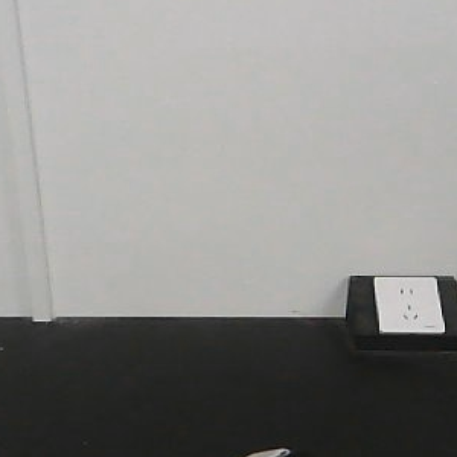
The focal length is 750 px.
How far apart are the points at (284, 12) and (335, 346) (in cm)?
43.2
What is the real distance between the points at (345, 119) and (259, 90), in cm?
11.6
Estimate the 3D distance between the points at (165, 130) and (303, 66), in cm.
19.3
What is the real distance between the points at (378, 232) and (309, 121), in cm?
18.1
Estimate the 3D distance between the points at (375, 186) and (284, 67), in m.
0.197
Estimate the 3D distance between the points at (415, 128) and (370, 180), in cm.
8.6
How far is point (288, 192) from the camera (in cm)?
100.1
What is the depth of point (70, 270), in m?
1.051
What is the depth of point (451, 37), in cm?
92.0
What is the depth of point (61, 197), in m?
1.003
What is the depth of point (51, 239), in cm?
102.7
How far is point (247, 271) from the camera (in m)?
1.050
